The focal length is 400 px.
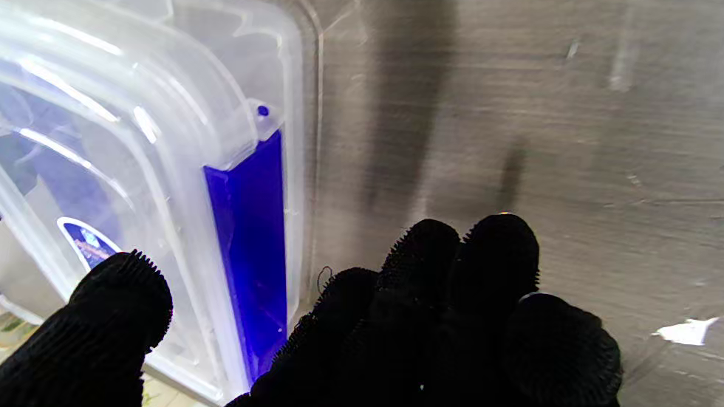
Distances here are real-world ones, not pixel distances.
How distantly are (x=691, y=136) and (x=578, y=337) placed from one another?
0.219ft

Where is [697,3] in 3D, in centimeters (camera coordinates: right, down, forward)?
(7.3, -4.4, 10.3)

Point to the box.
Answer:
[103,125]

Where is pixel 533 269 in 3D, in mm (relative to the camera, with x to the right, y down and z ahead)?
(47, 19, 119)

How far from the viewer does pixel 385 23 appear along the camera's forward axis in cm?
13.0

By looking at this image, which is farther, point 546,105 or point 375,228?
point 375,228

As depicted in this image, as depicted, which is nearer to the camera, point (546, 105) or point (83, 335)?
point (83, 335)

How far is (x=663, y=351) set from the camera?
16.6 cm

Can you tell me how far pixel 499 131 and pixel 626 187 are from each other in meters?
0.04

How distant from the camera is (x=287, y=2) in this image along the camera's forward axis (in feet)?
0.45

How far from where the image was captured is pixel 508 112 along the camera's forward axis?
0.436 ft

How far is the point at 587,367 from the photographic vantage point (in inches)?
3.43

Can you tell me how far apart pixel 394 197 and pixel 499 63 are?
0.214 feet

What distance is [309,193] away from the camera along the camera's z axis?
190mm

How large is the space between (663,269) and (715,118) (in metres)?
0.05

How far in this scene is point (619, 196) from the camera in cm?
13.6

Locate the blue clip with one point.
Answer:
(251, 252)

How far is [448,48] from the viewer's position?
0.13 metres

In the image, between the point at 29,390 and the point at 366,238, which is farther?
the point at 366,238
